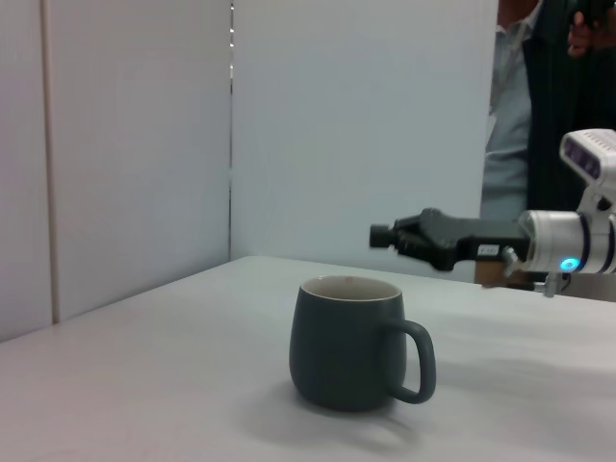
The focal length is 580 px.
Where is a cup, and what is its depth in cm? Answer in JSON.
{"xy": [351, 342], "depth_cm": 43.2}
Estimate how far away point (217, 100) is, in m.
0.90
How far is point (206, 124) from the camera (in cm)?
87.4
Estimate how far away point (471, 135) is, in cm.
84.9
